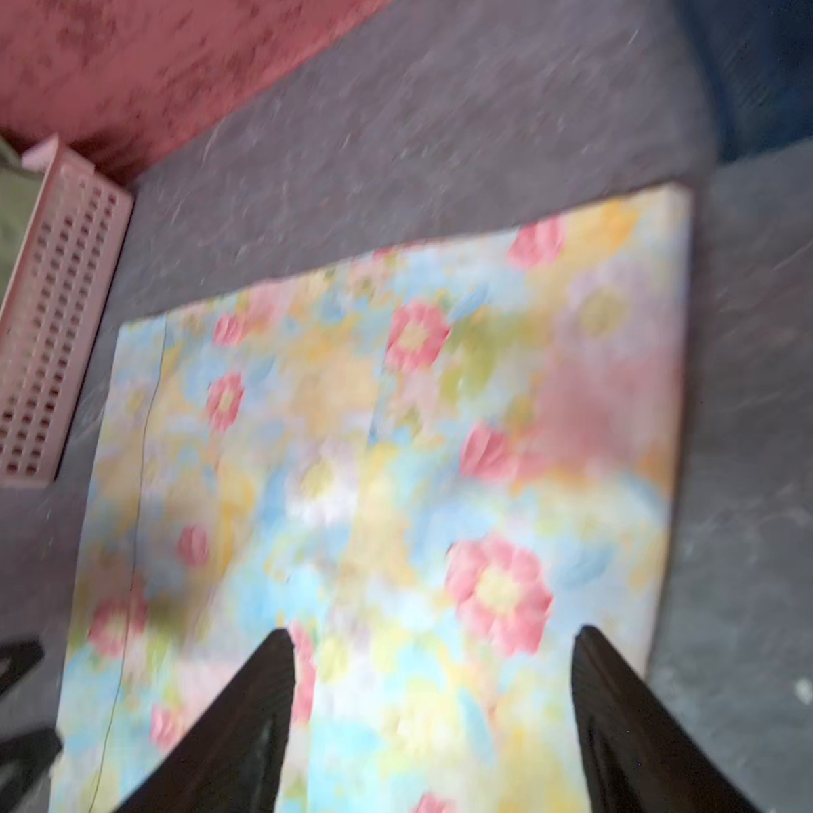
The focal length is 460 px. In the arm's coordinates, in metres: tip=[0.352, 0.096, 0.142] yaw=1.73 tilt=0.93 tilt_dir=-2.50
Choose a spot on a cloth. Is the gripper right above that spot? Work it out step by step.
Cloth: pixel (387, 452)
Where the gripper would land: (575, 605)
Error right in the picture: about -0.098 m
Error up in the picture: about 0.071 m
Picture right, in the arm's axes = (cos(yaw), sin(yaw)) = (cos(1.73), sin(1.73)) = (-0.159, 0.987)
Picture up, in the arm's axes = (-sin(yaw), cos(yaw)) = (-0.987, -0.159)
Move = error right * picture right + error up * picture up = -0.098 * (-0.159, 0.987) + 0.071 * (-0.987, -0.159) = (-0.054, -0.108) m
Goal = tip + move = (0.352, 0.096) + (-0.054, -0.108) = (0.298, -0.012) m
Length of the move = sqrt((-0.054)^2 + (-0.108)^2) = 0.121 m
Lined up (within 0.02 m)? 0.121 >= 0.02, so no
